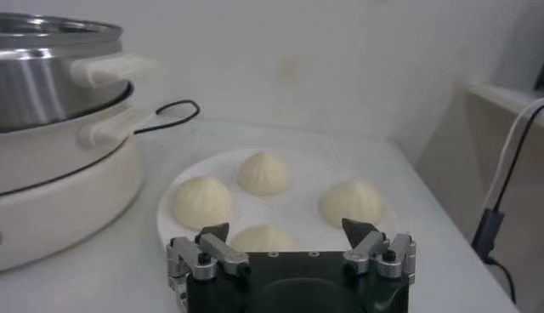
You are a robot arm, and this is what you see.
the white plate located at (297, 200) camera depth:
43.4 cm
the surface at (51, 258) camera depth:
31.4 cm
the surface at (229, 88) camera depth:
64.6 cm
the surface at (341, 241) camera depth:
35.8 cm
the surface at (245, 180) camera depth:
44.2 cm
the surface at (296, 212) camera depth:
40.9 cm
